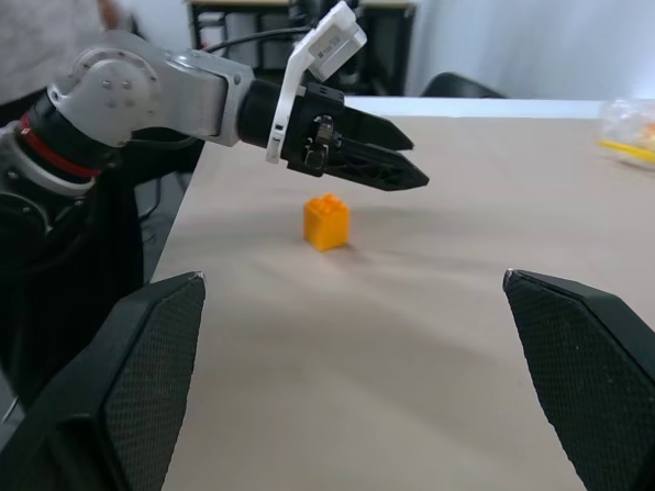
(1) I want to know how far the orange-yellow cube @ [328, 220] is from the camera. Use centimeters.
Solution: About 36 centimeters from the camera.
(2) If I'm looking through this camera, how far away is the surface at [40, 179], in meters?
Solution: Approximately 0.28 meters.
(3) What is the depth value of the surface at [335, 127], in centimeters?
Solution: 32 centimeters.
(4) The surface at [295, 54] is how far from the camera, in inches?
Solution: Depth: 11 inches.
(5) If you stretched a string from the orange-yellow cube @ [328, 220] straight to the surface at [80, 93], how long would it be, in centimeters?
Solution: About 20 centimeters apart.
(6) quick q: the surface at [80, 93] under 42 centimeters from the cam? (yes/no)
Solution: Yes.
